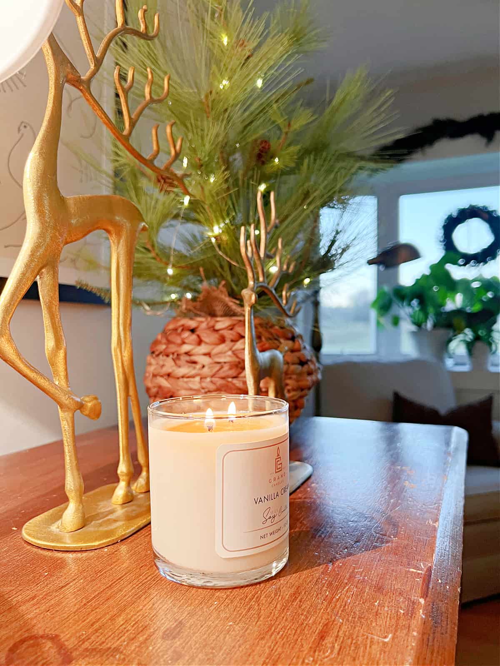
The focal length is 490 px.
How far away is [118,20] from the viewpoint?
337 millimetres

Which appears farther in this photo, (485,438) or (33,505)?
(485,438)

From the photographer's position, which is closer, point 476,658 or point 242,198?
point 242,198

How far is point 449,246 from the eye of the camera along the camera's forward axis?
57.3 inches

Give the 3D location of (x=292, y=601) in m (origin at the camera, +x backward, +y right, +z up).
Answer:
(-0.26, 0.02, -0.14)

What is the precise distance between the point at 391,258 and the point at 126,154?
1.12 metres

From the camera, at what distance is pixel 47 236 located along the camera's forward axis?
30cm

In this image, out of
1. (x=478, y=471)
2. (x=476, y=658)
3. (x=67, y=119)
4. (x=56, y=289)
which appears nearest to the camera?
(x=56, y=289)

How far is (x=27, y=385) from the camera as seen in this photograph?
2.09 ft

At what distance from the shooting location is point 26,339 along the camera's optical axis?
2.05 feet

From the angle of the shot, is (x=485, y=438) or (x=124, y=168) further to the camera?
(x=485, y=438)

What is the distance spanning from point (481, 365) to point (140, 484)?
4.23ft

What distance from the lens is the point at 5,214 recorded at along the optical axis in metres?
0.60

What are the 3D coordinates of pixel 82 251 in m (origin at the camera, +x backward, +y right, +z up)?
(-0.70, -0.24, 0.12)

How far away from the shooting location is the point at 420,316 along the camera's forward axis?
4.89 feet

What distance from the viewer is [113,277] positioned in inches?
14.9

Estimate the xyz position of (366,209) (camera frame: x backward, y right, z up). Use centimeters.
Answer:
(-77, 18, 19)

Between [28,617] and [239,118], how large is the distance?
0.48 m

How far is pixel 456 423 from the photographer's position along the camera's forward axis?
56.9 inches

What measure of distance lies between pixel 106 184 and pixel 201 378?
35 cm

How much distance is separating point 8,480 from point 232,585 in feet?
1.01

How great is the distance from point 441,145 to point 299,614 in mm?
1501

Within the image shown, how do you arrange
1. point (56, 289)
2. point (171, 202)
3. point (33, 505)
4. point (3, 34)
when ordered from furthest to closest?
point (171, 202), point (33, 505), point (56, 289), point (3, 34)
